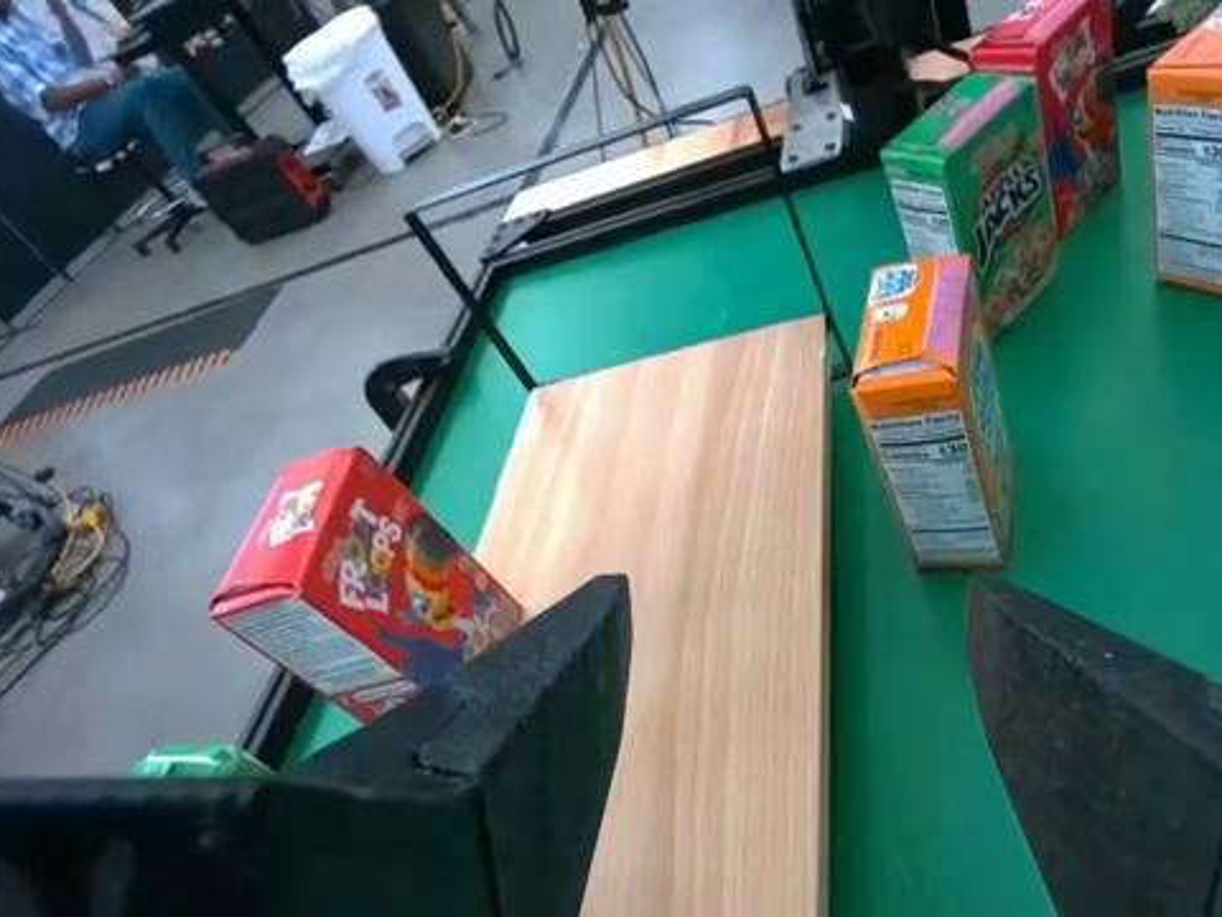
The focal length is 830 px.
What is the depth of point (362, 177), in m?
4.14
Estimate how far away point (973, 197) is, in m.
0.41
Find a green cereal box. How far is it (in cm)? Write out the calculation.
Position in the image: (963, 161)
Edges: (951, 89), (996, 327)
Size in the image = sqrt((996 - 951)**2 + (327 - 89)**2) = 242 px
True size ~ 12.6 cm
Depth = focal length * true size / size in the image = 830 * 12.6 / 242 = 43.2 cm
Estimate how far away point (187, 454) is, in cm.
282.6
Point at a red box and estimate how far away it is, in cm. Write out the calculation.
Position in the image: (357, 597)
Edges: (283, 666), (432, 517)
Size in the image = sqrt((432 - 283)**2 + (666 - 517)**2) = 211 px
True size ~ 8.1 cm
Depth = focal length * true size / size in the image = 830 * 8.1 / 211 = 31.9 cm
